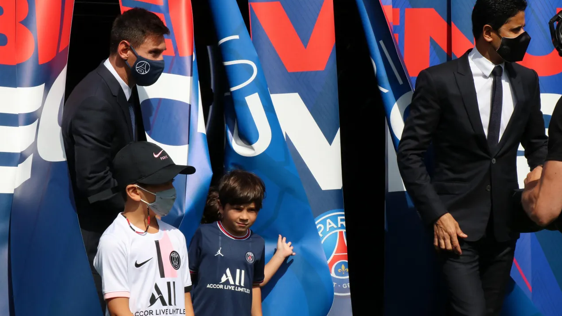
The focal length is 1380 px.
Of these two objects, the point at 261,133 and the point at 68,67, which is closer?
the point at 261,133

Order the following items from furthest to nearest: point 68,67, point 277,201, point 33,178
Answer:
1. point 68,67
2. point 277,201
3. point 33,178

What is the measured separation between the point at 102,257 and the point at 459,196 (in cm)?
148

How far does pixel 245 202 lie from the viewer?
4.86 m

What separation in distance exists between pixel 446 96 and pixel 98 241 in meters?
1.33

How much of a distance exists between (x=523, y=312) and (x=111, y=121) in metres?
1.96

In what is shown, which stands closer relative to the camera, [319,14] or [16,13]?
[16,13]

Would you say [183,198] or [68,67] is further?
[68,67]

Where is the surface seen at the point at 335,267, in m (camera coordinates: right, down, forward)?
(0.23, 0.45, 5.70)

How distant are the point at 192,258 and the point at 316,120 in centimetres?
114

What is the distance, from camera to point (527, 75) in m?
5.06

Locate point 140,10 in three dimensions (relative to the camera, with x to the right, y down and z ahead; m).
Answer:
(-0.49, -0.51, 4.78)

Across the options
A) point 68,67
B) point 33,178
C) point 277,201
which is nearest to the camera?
point 33,178

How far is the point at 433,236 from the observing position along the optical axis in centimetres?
491

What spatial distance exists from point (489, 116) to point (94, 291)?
151cm

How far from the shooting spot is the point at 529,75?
5.08 meters

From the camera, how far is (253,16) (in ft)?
18.6

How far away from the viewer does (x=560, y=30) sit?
4.18 metres

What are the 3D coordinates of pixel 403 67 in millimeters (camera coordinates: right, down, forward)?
(500, -367, 5614)

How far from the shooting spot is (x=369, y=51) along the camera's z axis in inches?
225

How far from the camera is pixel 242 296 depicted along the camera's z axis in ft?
15.8

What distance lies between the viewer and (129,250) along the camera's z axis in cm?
392

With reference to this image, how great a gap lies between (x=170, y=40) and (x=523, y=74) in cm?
133
